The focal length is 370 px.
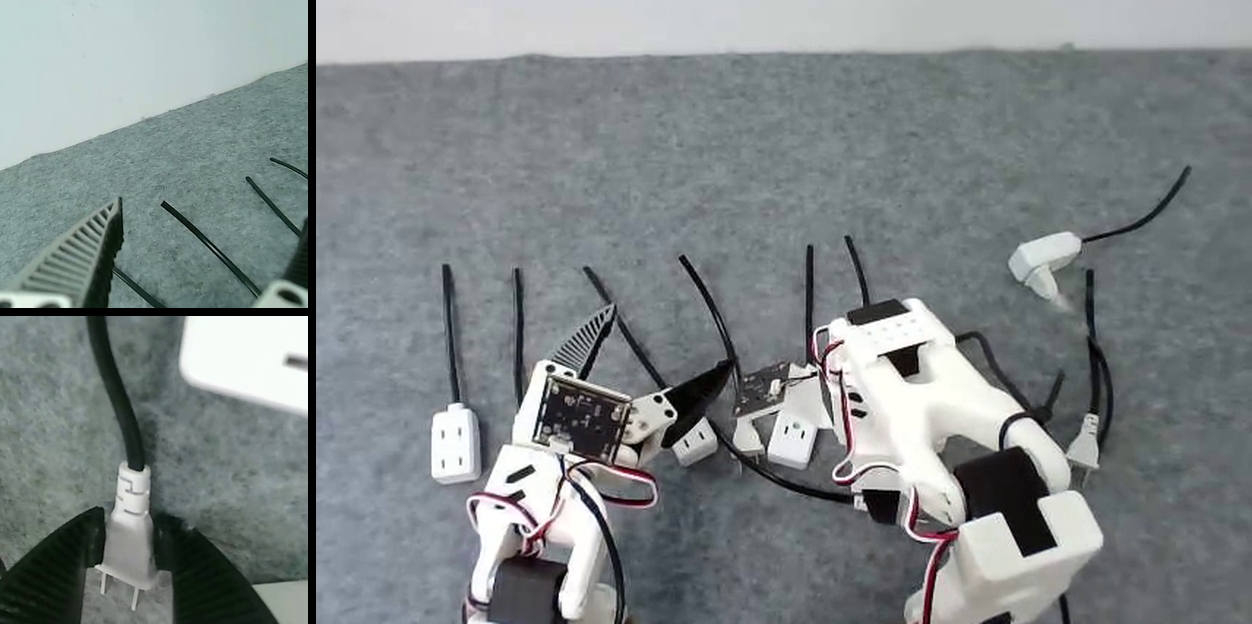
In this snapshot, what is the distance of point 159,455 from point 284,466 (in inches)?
1.36

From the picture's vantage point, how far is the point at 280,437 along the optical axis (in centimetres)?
9.2

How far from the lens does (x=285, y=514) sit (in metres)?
0.10

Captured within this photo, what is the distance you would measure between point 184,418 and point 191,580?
0.04m

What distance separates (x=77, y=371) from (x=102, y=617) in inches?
4.89

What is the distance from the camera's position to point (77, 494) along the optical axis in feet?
0.45

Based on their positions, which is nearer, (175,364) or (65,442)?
(175,364)

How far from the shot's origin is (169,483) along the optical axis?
115mm

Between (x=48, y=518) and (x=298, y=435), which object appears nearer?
(x=298, y=435)

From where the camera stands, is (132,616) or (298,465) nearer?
(298,465)

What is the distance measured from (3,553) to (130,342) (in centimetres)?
13.4

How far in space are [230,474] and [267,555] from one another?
0.101 ft

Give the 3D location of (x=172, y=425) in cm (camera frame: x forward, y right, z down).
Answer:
(10.2, 0.5, -1.2)

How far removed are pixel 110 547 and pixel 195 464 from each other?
0.129 feet

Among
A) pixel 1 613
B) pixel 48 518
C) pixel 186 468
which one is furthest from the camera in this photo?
pixel 48 518

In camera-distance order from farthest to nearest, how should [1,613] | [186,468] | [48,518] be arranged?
[48,518]
[186,468]
[1,613]

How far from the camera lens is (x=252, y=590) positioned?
93mm

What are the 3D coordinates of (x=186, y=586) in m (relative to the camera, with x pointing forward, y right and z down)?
(0.096, 0.008, 0.029)

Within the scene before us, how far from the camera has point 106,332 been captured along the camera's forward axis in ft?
0.29

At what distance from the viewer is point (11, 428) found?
0.426 ft

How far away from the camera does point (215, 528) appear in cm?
11.8

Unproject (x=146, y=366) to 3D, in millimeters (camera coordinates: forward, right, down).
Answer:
(95, -2, -26)

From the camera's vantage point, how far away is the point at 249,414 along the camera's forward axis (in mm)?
92
